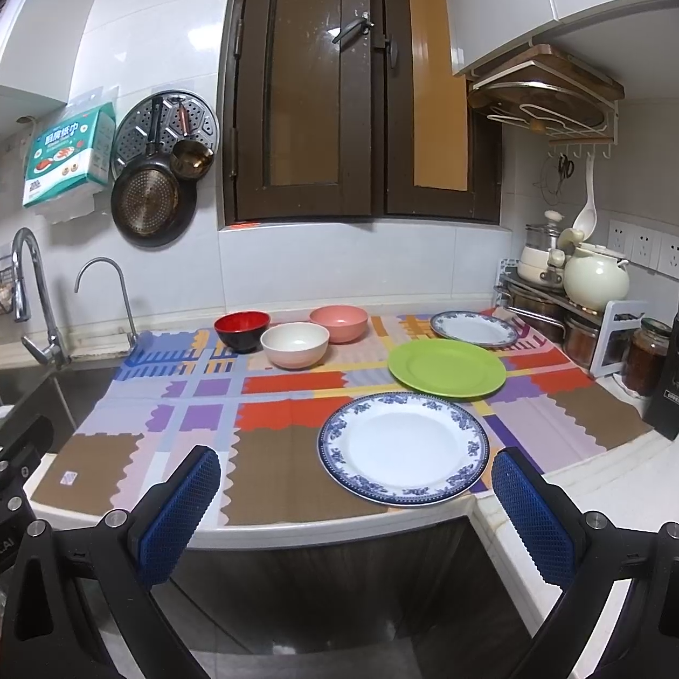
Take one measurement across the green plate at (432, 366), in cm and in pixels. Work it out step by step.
Real size ≈ 21.0 cm
Opposite edges: (388, 361), (506, 375)
Size in pixels = √((506 − 388)² + (375 − 361)²) = 119 px
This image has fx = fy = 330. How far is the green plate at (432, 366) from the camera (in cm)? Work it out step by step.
Distance from the camera = focal length × real size / size in pixels = 330 × 21.0 / 119 = 58.2 cm
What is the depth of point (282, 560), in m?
0.31
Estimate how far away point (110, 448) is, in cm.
36.4
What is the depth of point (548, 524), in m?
0.07
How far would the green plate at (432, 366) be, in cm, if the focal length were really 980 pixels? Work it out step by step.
Distance from the camera = focal length × real size / size in pixels = 980 × 21.0 / 119 = 172.9 cm
